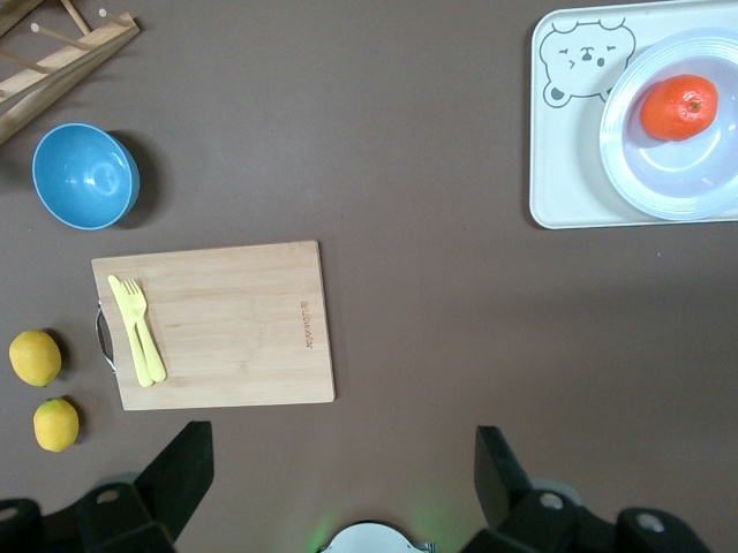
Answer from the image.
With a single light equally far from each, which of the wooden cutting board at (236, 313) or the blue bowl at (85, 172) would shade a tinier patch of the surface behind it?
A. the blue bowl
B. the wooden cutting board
A
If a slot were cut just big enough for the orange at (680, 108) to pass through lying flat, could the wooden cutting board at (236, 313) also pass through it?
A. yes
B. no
B
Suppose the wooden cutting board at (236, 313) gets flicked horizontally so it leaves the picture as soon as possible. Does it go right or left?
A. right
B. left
B
